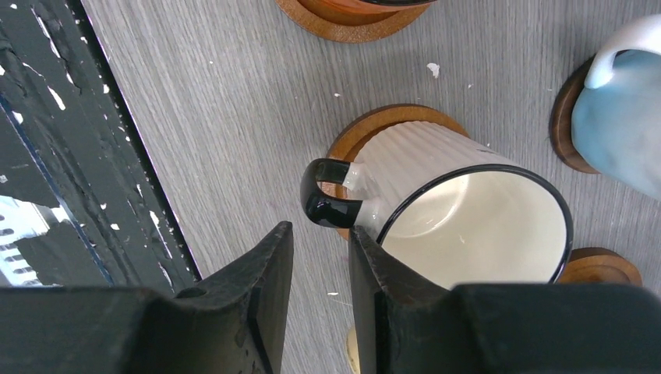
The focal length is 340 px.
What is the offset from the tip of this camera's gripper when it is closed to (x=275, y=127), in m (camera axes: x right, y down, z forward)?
(-0.030, -0.059, 0.069)

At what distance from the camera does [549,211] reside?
0.144 metres

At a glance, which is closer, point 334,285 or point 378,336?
point 378,336

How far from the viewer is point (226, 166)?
22.6 centimetres

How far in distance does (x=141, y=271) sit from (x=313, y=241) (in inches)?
5.20

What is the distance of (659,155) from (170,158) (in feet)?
0.891

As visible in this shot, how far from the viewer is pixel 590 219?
0.270 meters

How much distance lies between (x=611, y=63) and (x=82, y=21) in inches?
11.36

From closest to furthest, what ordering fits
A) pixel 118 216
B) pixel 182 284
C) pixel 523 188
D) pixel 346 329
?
pixel 523 188, pixel 118 216, pixel 182 284, pixel 346 329

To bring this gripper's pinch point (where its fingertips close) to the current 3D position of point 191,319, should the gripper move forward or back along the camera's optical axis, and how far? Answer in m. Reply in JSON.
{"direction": "back", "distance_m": 0.107}

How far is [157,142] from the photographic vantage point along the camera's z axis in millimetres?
216

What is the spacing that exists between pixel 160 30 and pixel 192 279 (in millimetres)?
175

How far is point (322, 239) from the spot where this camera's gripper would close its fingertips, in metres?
0.109

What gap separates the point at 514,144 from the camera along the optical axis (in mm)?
238

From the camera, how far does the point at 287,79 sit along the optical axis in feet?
0.680

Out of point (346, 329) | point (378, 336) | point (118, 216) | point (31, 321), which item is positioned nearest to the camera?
point (31, 321)

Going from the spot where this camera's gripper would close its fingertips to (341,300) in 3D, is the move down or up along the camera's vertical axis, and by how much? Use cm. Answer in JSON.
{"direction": "down", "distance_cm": 7.3}

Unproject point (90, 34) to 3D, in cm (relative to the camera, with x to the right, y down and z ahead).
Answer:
(-13.3, -8.9, 18.8)

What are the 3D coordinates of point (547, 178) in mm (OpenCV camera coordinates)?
(166, -10, 251)

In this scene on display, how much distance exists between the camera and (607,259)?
0.275 meters

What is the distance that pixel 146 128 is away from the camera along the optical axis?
0.212 m

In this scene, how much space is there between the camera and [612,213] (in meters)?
0.270

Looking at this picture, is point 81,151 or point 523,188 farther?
point 81,151

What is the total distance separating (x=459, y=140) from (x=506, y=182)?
0.033 meters

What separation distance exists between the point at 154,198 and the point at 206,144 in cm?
5.4

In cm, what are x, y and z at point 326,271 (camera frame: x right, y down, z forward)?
(0.0, 6.4, 26.9)

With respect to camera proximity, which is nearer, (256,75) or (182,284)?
(256,75)
